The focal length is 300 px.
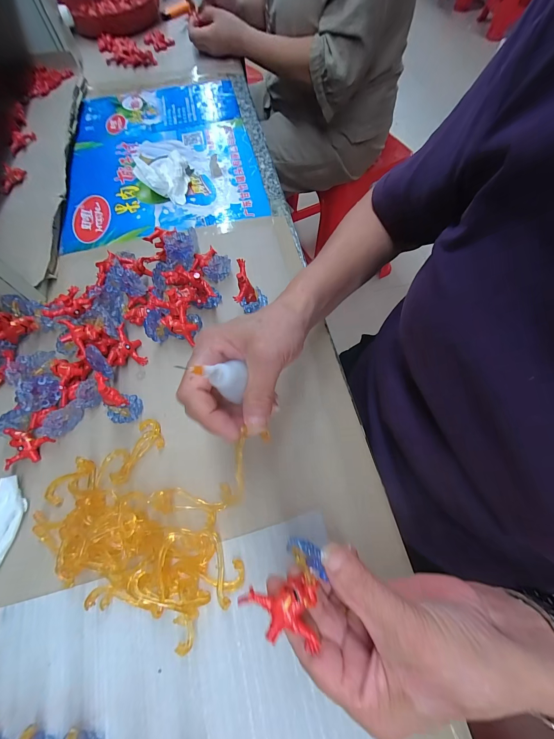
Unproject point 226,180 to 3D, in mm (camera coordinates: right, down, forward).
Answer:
(-78, -292, 457)

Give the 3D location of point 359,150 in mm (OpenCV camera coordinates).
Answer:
(213, -563, 762)

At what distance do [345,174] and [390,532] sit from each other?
0.874 m

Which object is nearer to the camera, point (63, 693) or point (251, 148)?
point (63, 693)

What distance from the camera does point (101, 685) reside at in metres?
0.217

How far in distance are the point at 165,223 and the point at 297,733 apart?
1.750 ft

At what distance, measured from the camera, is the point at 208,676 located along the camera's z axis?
21.7cm

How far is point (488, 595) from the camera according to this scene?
187 mm

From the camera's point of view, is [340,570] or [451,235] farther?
[451,235]

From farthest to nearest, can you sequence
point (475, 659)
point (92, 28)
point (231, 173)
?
point (92, 28) → point (231, 173) → point (475, 659)

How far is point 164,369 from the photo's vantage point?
32.6cm

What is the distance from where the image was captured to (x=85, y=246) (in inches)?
16.12

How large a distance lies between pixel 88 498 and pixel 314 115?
905 millimetres

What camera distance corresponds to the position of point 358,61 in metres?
0.547

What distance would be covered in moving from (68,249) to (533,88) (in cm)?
49.0

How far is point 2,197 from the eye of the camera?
42.3cm

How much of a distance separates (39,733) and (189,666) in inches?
4.08

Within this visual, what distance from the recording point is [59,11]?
1.773 feet

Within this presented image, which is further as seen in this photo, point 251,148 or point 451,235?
point 251,148

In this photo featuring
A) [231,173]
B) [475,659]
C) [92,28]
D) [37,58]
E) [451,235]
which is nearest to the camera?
[475,659]

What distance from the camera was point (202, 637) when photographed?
226 mm

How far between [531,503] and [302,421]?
17.9 cm

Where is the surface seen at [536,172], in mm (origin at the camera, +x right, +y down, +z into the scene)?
(135, -103, 154)
